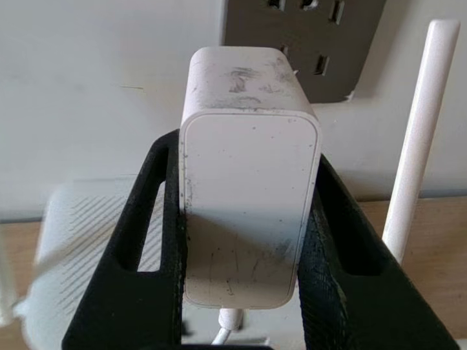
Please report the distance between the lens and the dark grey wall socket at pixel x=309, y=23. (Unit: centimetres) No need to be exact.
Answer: 24cm
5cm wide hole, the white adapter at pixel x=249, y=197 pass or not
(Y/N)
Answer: Y
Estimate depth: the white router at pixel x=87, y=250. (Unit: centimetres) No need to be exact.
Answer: 28cm
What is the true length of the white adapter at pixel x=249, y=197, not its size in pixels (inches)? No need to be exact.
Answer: 3in
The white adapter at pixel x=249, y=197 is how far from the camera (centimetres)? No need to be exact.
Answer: 10cm
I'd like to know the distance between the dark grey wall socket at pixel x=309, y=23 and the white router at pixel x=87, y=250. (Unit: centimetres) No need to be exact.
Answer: 20cm
